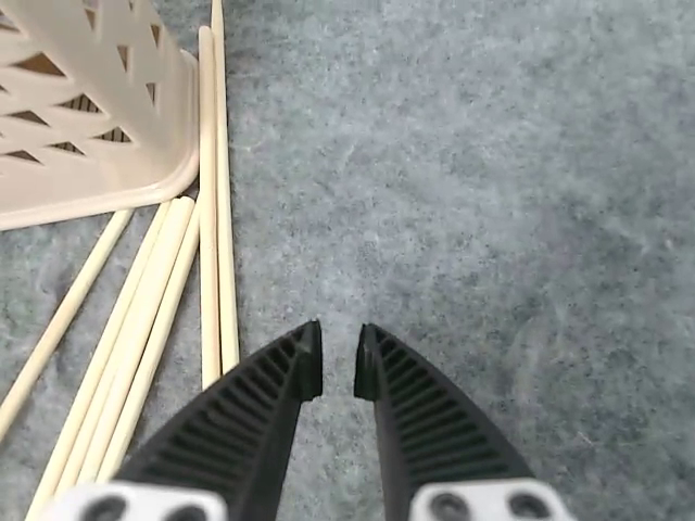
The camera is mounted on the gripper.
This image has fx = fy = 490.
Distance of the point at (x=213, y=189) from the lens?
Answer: 185 millimeters
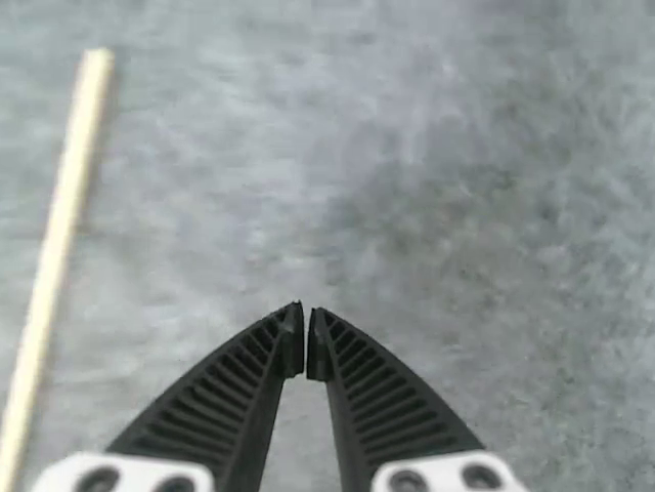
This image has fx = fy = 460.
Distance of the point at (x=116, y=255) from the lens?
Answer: 160 millimeters
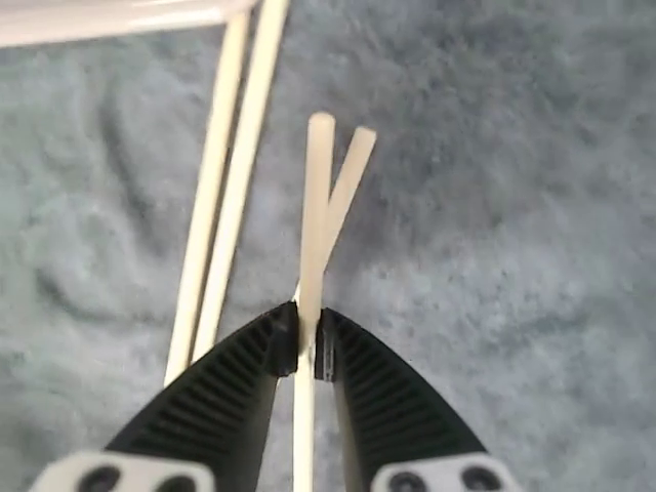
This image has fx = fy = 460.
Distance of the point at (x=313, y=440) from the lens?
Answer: 165 millimeters
